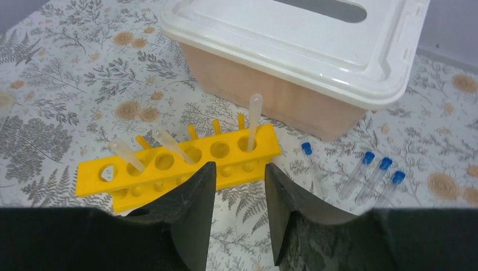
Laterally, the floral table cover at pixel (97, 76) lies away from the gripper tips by 270 mm to the left.
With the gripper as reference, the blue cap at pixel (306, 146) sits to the right.
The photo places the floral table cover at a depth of 454 mm.
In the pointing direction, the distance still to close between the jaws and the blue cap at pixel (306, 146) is 142 mm.
